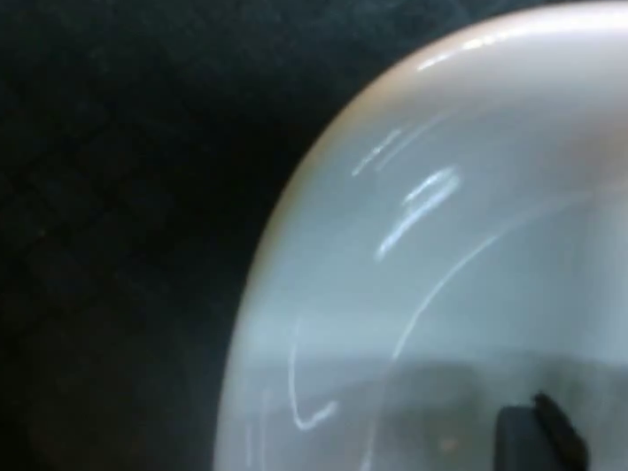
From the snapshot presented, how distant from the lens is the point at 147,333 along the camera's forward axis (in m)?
0.143

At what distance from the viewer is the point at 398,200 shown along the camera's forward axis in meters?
0.115

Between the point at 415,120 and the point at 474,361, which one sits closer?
the point at 415,120

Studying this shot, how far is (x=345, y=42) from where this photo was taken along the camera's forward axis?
0.126m

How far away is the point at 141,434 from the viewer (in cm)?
14.8

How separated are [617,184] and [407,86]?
0.035 metres

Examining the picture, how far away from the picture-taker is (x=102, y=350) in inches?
5.68

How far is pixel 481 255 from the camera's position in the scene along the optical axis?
0.124m

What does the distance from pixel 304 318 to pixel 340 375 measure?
1.5 centimetres

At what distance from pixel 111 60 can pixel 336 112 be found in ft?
0.120

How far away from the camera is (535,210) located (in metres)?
0.119

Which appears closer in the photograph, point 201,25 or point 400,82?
point 400,82

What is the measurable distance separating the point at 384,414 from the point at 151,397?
4.3 cm

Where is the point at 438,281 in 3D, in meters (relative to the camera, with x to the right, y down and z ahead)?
(0.020, 0.007, 0.126)

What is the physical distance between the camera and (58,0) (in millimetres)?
129

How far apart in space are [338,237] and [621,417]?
0.055 m

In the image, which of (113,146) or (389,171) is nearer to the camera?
(389,171)

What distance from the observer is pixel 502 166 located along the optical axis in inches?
4.47

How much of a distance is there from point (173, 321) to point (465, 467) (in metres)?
0.057

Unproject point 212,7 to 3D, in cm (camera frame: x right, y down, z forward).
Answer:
(-1.6, -3.5, 12.6)

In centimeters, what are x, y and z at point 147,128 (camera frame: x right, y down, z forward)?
(-2.7, -1.7, 13.3)
